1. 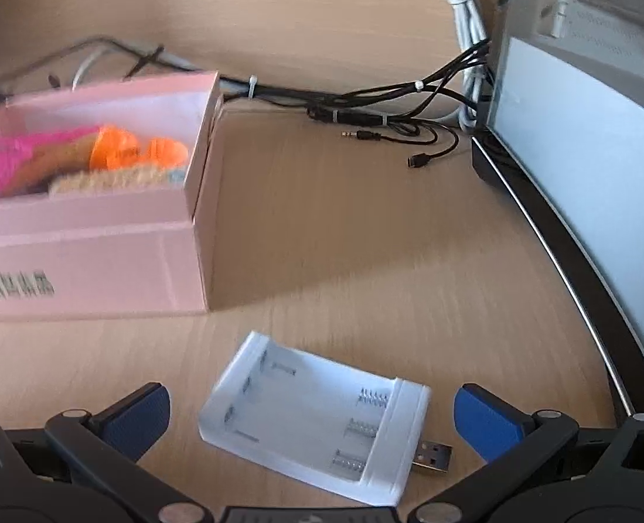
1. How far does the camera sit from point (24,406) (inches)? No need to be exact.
6 inches
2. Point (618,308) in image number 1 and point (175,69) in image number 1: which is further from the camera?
point (175,69) in image number 1
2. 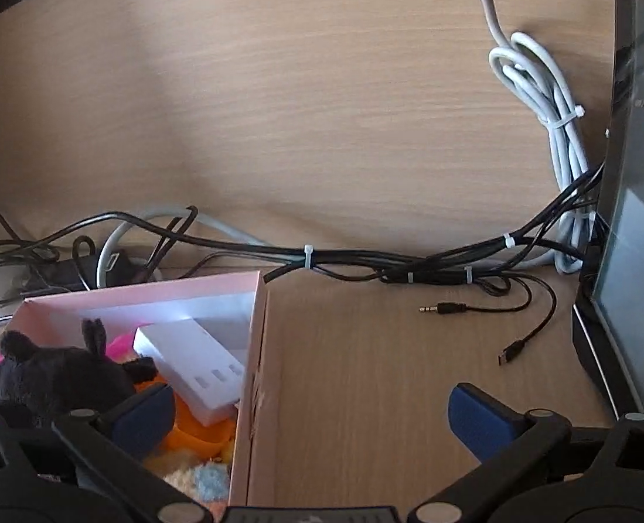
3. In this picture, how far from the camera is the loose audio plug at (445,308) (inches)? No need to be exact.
12 inches
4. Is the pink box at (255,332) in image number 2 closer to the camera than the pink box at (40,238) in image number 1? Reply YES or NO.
NO
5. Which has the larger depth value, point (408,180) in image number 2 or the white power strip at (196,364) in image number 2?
point (408,180) in image number 2
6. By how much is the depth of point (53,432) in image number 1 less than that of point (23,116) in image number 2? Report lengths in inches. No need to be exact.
11 inches
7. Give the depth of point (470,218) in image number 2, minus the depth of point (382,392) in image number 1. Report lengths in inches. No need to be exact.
7 inches
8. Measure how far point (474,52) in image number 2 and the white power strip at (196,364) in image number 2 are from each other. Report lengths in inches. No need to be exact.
11 inches
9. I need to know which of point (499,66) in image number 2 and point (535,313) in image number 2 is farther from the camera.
point (535,313) in image number 2
